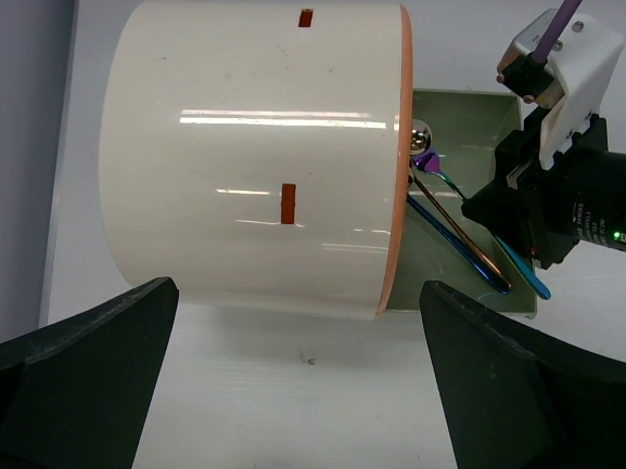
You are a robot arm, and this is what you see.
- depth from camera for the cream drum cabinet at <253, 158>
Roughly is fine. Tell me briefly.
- Looks like 22 centimetres.
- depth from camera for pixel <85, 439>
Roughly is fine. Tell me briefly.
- Looks like 9 centimetres.
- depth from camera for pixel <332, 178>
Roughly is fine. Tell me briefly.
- Looks like 22 centimetres.
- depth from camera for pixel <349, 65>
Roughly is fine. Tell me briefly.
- Looks like 23 centimetres.
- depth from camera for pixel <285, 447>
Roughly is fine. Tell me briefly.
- Looks like 42 centimetres.
